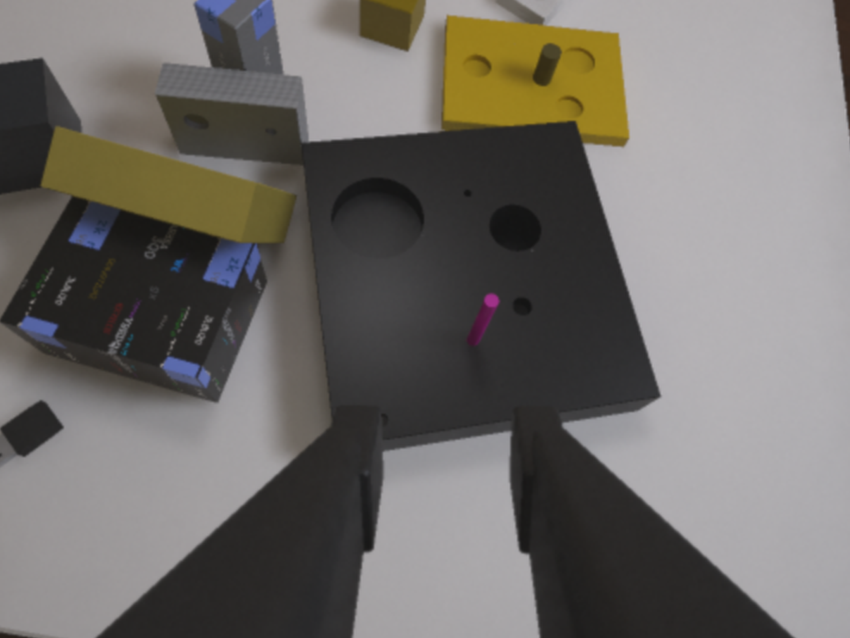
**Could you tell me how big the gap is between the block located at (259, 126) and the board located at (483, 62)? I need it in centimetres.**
8.4

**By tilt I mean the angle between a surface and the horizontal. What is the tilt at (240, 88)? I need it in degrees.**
0

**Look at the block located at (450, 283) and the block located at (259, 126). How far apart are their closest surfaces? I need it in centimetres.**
0.5

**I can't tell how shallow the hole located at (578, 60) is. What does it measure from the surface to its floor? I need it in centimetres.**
0.3

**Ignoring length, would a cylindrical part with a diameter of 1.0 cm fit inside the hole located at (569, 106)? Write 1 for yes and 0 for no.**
1

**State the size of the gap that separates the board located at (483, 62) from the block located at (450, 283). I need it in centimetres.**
0.7

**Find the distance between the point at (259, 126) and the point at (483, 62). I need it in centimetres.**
16.2

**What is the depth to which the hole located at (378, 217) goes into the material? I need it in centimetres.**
1.5

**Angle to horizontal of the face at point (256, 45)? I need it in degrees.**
90

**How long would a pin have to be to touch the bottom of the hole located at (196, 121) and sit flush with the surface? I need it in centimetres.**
0.4

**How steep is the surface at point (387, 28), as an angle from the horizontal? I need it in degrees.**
90

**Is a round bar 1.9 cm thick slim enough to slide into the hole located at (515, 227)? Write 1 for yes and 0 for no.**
1

